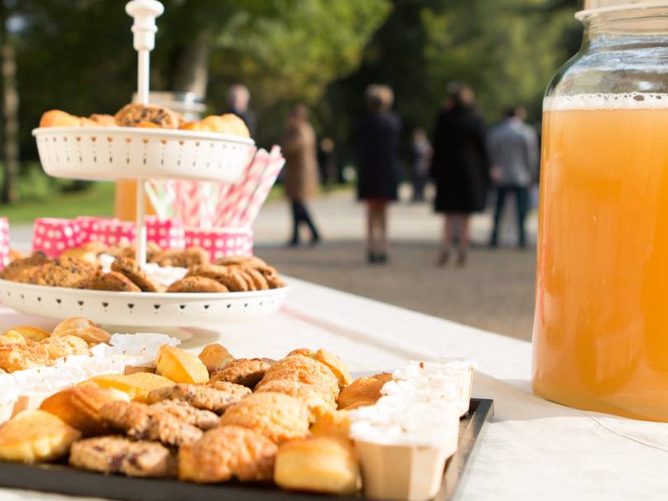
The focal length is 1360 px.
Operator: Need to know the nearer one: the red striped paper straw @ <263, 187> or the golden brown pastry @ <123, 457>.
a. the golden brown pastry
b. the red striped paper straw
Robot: a.
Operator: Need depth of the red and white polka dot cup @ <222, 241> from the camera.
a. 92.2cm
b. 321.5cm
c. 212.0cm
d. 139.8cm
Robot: d.
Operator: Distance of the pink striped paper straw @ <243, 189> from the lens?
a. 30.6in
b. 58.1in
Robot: b.
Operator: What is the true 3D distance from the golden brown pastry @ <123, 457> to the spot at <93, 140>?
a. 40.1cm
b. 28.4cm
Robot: a.
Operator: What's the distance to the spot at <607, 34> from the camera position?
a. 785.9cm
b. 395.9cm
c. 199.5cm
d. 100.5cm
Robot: d.
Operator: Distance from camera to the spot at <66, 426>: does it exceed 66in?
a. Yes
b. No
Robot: b.
